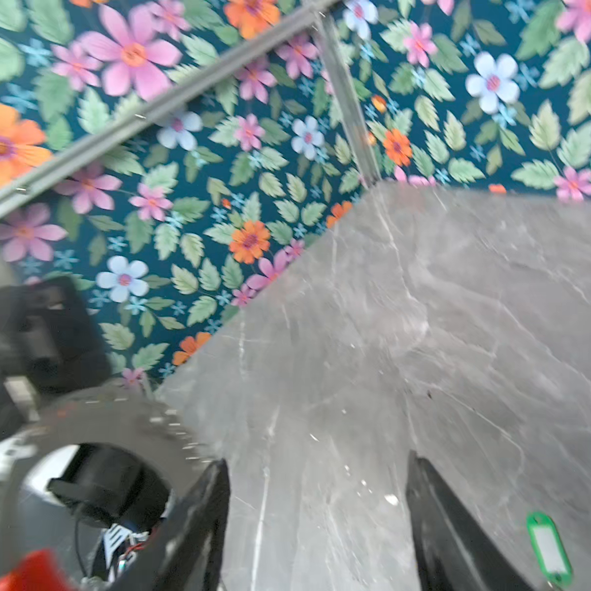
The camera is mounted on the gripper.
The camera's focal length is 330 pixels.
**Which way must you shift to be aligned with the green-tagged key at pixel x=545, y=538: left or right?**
Right.

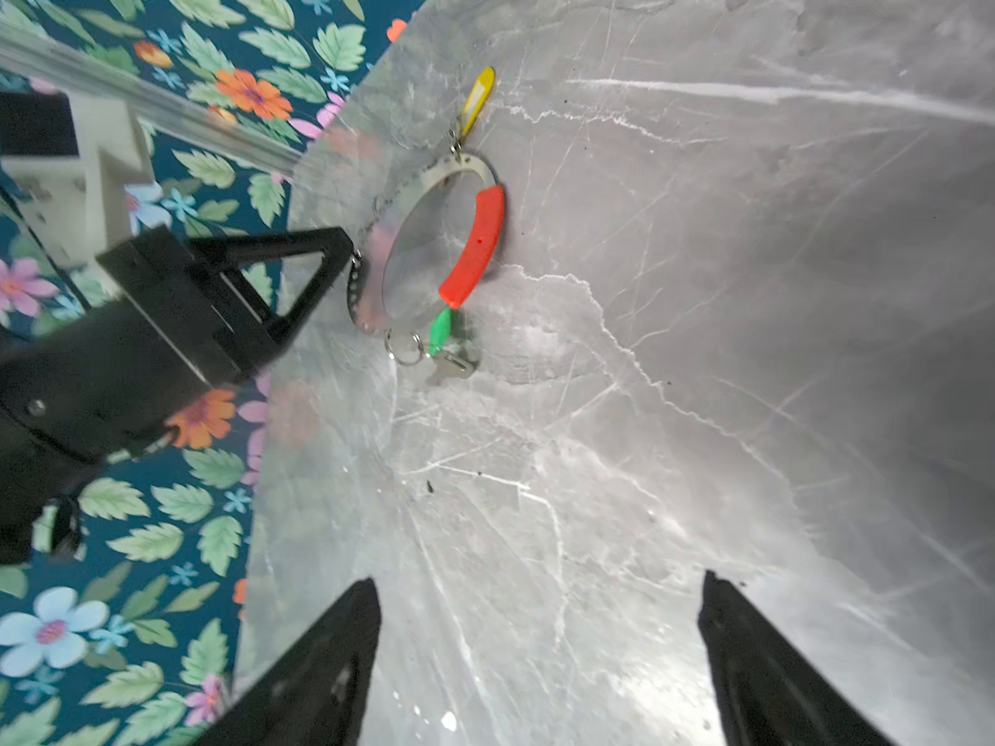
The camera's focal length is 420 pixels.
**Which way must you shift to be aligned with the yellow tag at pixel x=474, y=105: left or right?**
Left.

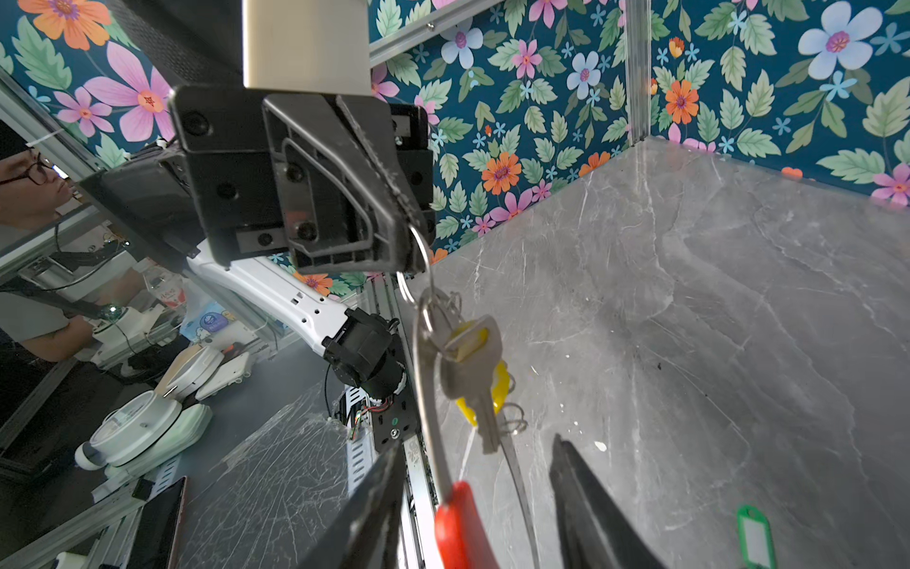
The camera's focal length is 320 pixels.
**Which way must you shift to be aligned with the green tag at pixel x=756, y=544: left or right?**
Right.

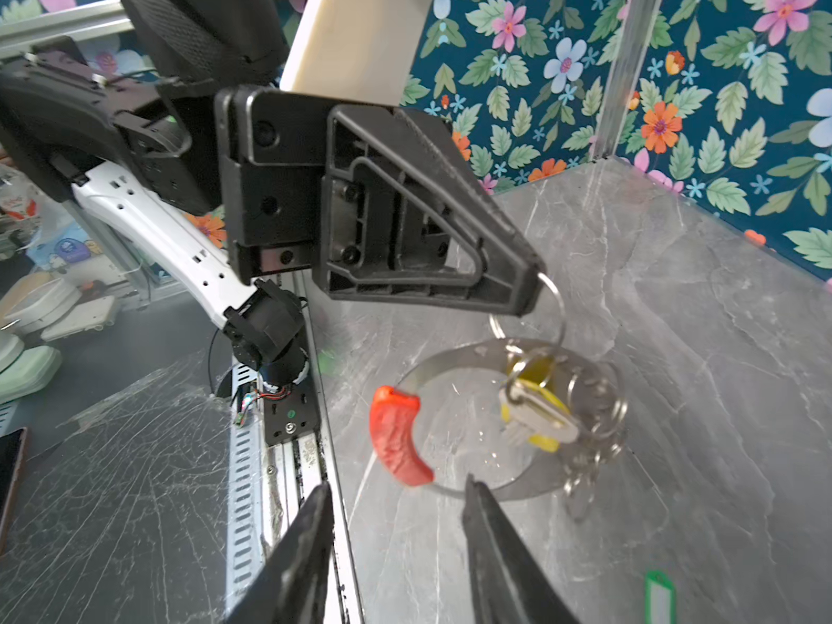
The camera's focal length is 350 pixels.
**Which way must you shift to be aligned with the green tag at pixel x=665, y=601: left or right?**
Right.

